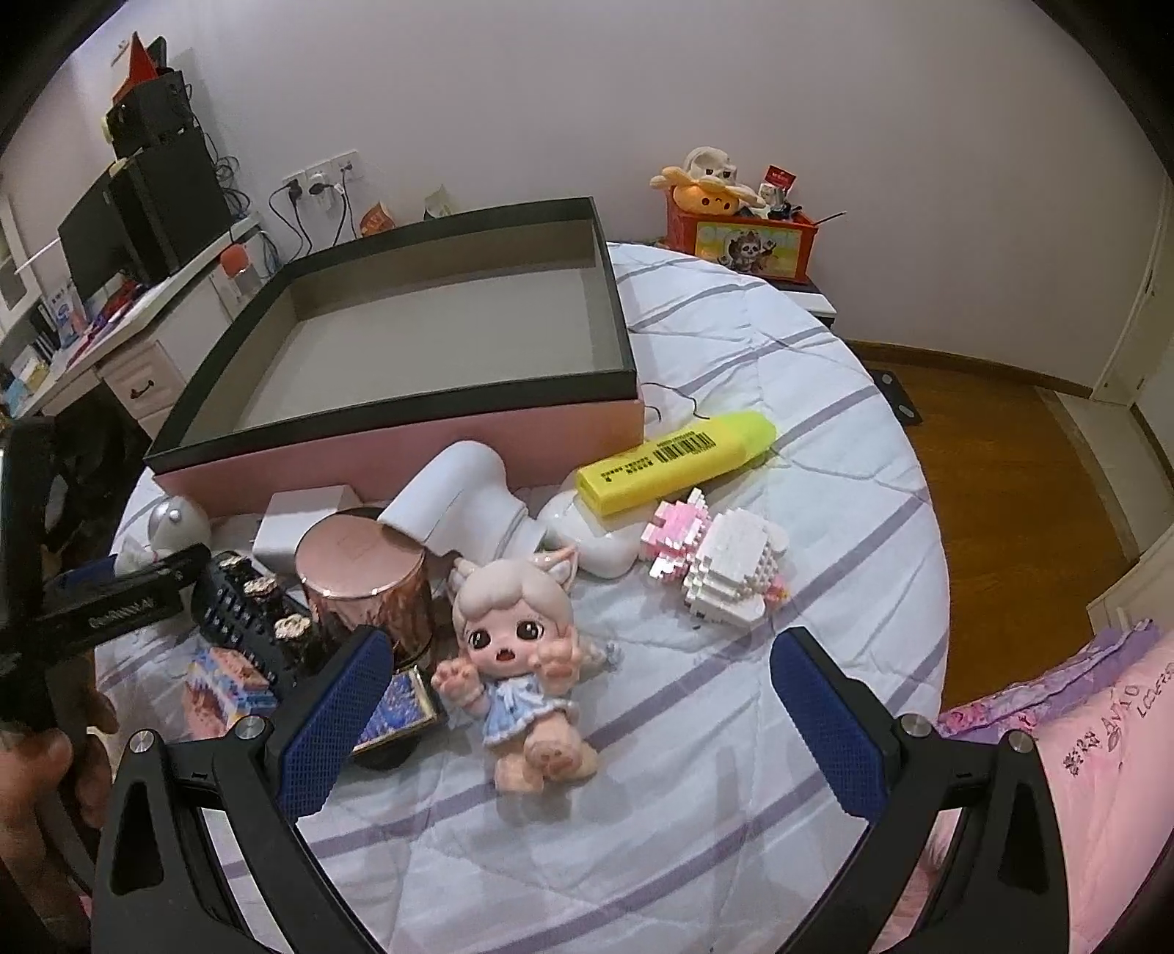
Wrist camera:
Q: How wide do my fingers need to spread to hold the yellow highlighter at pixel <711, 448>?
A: about 2.4 cm
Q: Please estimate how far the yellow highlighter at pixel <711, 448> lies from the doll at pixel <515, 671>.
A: about 11.8 cm
